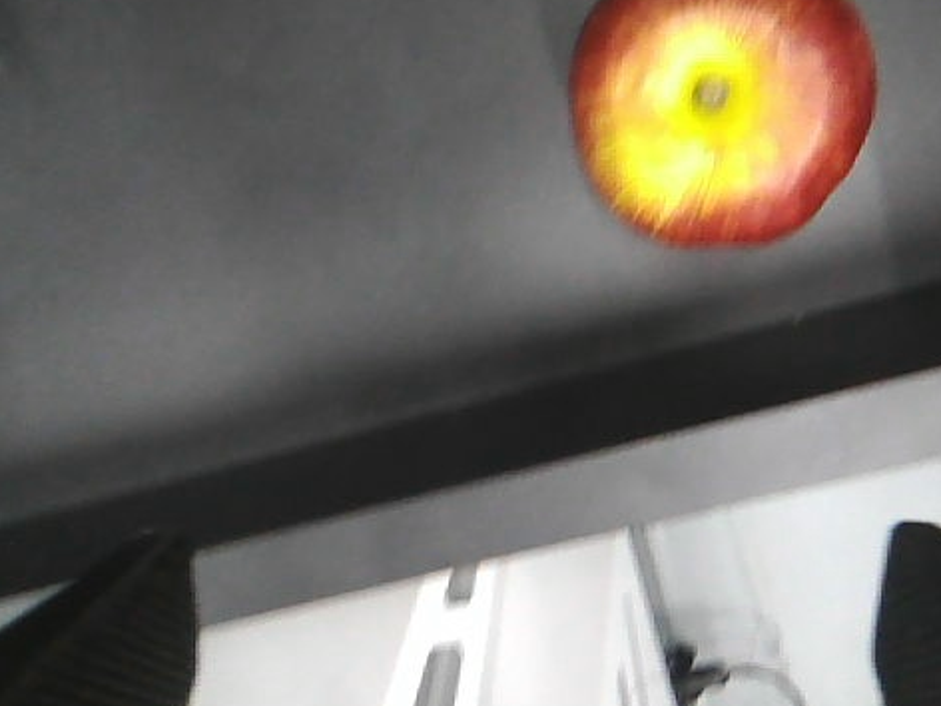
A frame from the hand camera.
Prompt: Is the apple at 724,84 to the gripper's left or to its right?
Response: Right

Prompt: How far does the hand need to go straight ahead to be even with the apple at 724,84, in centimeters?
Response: 11.5 cm

